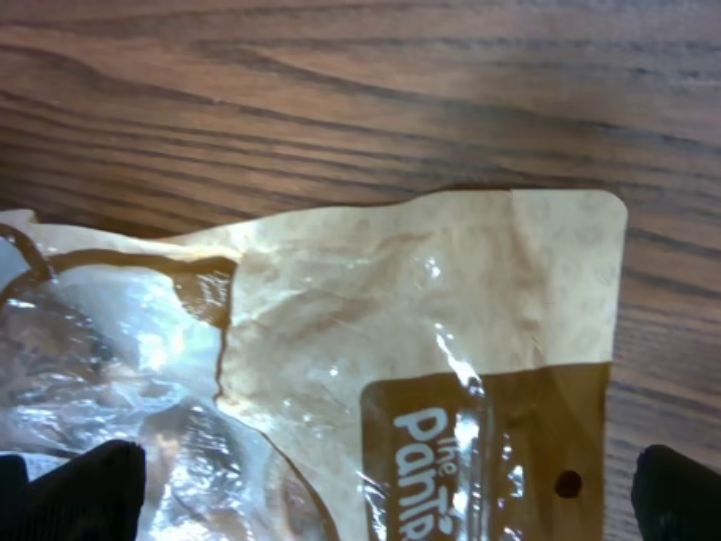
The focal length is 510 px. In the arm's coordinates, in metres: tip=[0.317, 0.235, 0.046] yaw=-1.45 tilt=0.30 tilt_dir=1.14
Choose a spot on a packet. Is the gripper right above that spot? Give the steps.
Packet: at (401, 373)
Spot straight below the gripper: (434, 367)
Gap right in the picture ≈ -0.009 m
Gap up in the picture ≈ -0.003 m
Picture right, in the arm's axes = (cos(yaw), sin(yaw)) = (cos(-1.45), sin(-1.45)) = (0.121, -0.993)
Picture up, in the arm's axes = (-sin(yaw), cos(yaw)) = (0.993, 0.121)
Move = gap right * picture right + gap up * picture up = -0.009 * (0.121, -0.993) + (-0.003) * (0.993, 0.121) = (-0.004, 0.009) m
Target = tip + move = (0.317, 0.235) + (-0.004, 0.009) = (0.313, 0.244) m
Length of the move = sqrt((-0.004)^2 + 0.009^2) = 0.010 m
Lined up (within 0.02 m)? 0.010 < 0.02, so yes
